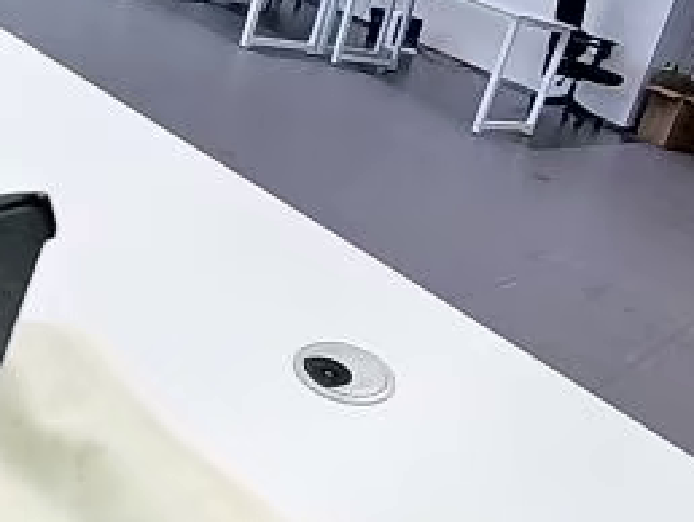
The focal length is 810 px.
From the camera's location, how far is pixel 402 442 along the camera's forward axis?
15.86 inches

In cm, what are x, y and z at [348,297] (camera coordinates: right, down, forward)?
(0.2, 2.2, 52.0)

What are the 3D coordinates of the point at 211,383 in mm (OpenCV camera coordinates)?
(-63, 57, 408)

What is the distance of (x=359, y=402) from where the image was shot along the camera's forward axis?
422 mm

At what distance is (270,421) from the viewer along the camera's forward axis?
1.283ft

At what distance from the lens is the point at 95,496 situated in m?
0.328

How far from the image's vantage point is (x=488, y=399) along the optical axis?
1.492ft

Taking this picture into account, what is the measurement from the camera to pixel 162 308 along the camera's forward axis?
45.7 centimetres

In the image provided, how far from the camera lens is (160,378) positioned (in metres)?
0.400

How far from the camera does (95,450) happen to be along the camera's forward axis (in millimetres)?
348

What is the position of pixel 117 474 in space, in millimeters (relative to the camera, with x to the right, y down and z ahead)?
(-86, 81, 340)

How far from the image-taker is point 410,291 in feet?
1.808
